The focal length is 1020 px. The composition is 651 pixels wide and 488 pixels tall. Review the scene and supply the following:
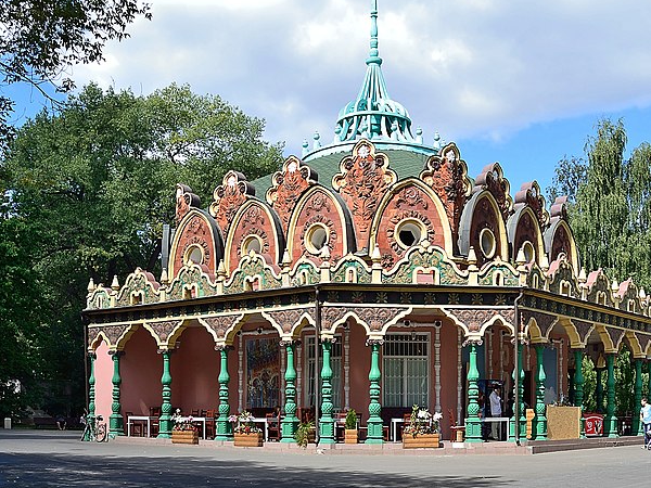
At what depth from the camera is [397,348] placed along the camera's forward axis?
33.8 meters

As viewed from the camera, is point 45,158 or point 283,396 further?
point 45,158

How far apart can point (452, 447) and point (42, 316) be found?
25.4m

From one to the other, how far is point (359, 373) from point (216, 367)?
289 inches

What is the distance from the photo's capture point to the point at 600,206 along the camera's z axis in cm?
5259

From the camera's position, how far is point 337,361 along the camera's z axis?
34.8 m

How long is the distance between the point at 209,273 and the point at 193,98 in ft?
82.3

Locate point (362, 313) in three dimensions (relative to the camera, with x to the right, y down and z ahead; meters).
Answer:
(1.12, 2.10, 30.68)

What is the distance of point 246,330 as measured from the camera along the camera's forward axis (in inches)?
1486

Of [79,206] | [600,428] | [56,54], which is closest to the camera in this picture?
[56,54]

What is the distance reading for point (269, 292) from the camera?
107 ft

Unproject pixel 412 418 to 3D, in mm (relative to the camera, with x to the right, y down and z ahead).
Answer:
(2571, 5122, 30110)

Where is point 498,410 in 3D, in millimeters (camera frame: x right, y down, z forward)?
(5468, 5263, 32243)

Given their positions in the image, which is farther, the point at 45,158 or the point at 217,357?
the point at 45,158

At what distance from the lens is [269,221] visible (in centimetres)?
3706

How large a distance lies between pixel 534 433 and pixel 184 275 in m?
13.2

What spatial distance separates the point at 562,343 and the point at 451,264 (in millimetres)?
9893

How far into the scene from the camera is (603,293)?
36441 millimetres

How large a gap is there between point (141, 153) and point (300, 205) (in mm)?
24019

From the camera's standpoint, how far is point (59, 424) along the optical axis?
53.7 meters

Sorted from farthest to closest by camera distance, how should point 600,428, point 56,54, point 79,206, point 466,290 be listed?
point 79,206 > point 600,428 > point 466,290 > point 56,54

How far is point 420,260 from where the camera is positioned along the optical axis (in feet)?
103

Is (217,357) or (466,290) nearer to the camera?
(466,290)
